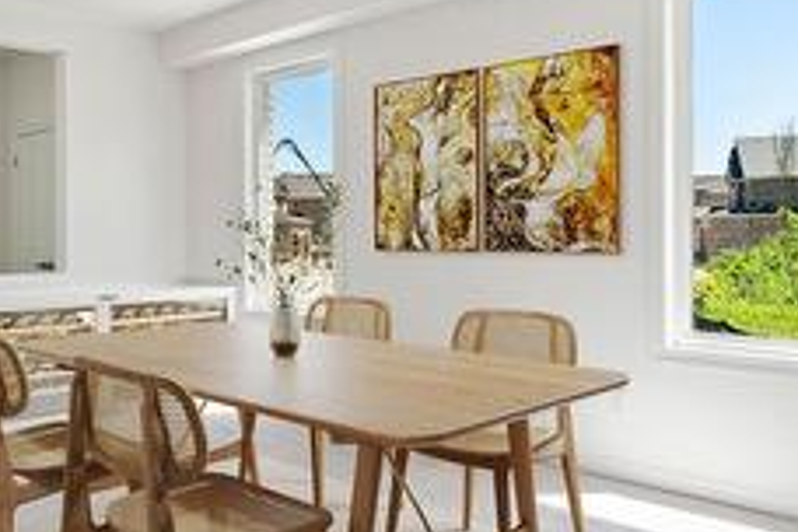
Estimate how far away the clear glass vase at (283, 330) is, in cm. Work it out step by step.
Opposite edges: (285, 296), (285, 358)
Real size ≈ 20.5 cm
Size in pixels = 358 − 296 = 62 px
Focal length ≈ 790 px
Depth = focal length × real size / size in pixels = 790 × 20.5 / 62 = 261.2 cm
